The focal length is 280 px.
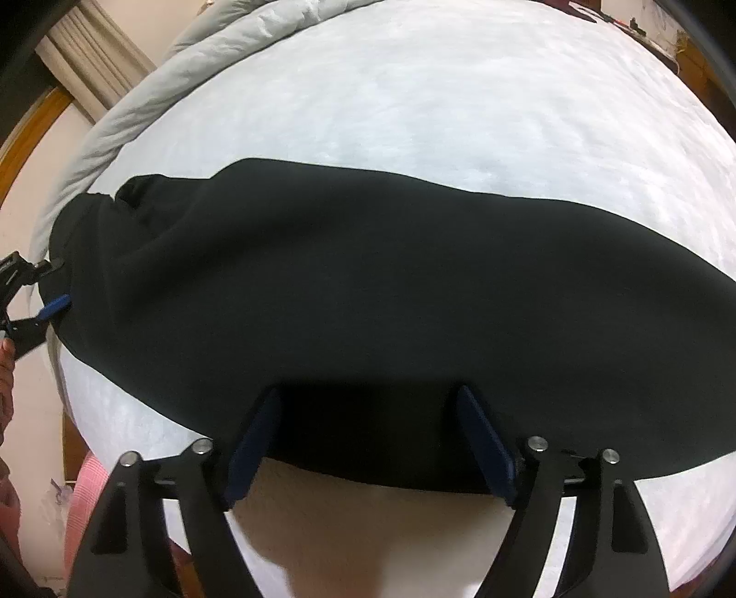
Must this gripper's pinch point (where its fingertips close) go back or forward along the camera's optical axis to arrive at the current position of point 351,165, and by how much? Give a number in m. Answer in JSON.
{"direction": "forward", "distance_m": 0.048}

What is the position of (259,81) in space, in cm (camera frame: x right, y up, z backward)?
(-16.7, 35.8, -30.4)

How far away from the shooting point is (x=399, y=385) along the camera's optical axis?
4.29 inches

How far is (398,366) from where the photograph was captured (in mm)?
111

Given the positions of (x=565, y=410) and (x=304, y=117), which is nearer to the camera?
(x=565, y=410)

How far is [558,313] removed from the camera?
0.103m

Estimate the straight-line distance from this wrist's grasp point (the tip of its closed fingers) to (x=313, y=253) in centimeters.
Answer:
7.2

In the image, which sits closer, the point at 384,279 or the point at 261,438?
the point at 261,438

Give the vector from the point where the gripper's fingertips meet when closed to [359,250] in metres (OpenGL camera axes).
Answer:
(-0.005, 0.066, -0.002)

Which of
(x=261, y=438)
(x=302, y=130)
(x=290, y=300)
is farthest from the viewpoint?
(x=302, y=130)

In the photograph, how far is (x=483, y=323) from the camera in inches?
4.30

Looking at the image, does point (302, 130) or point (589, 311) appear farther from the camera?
point (302, 130)

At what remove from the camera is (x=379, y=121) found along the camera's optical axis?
0.194 metres

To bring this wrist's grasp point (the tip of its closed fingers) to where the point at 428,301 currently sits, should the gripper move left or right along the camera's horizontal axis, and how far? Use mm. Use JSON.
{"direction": "right", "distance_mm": 25}

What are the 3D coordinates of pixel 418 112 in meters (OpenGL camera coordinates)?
(0.043, 0.167, -0.189)

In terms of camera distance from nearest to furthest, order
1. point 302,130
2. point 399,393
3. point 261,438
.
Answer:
point 261,438 < point 399,393 < point 302,130

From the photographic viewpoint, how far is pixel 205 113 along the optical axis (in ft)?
0.987

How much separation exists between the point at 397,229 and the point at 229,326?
3.80 inches

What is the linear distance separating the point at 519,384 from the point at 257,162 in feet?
0.700

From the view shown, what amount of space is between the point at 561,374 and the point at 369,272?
0.096 metres

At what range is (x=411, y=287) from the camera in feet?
0.397

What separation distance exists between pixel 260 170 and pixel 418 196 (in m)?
0.114

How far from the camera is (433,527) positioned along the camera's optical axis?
0.310 feet

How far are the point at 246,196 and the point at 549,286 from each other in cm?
17.5

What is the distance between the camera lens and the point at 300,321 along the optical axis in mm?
125

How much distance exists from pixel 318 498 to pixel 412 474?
47mm

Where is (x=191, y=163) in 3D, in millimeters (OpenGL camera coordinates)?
(-198, 170, -241)
